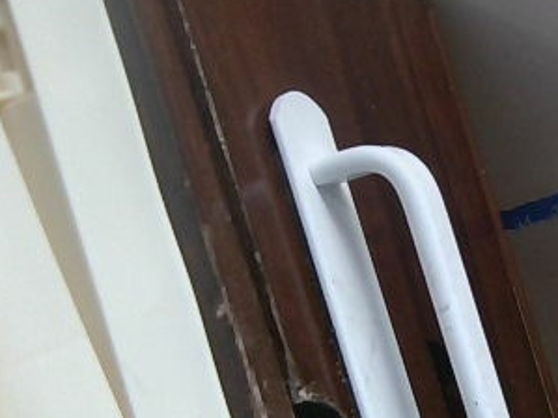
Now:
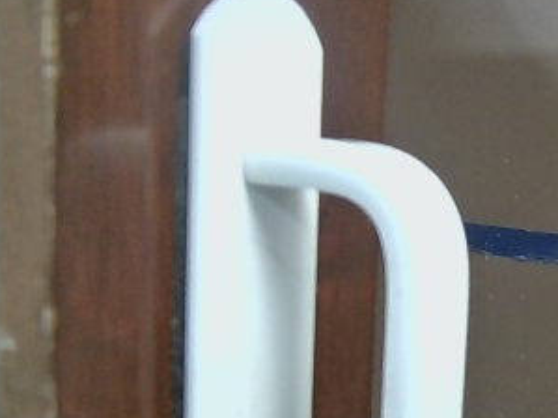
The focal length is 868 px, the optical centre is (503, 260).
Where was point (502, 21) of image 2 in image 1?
[538, 44]
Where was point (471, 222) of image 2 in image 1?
out of view
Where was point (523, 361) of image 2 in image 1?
out of view
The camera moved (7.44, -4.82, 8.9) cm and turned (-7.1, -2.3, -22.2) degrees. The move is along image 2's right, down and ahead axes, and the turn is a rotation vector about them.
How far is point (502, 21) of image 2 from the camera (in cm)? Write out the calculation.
Same point in image 1: (538, 44)
Lens distortion: small
Without the rotation = (538, 44) rotated by (7.1, 2.3, 22.2) degrees = (678, -35)
Shift in x = 678 - 502 = 176 px
Pixels from centre = 678 - 503 = 175 px
Depth = (focal length · move right - pixels from centre · move ahead) / shift = (868 · 7.44 - 175 · 8.9) / 176 = (6457.92 - 1557.5) / 176 = 4900.42 / 176 = 27.8 cm
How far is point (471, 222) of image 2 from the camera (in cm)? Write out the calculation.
Same point in image 1: out of view, so can't triangulate
Depth by eye ≈ 28.8 cm
